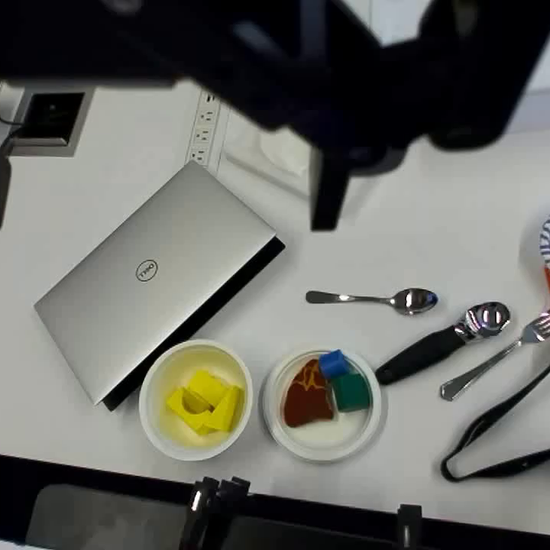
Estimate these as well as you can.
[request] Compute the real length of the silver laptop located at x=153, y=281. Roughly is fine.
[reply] 34 cm
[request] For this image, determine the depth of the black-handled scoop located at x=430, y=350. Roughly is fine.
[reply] 70 cm
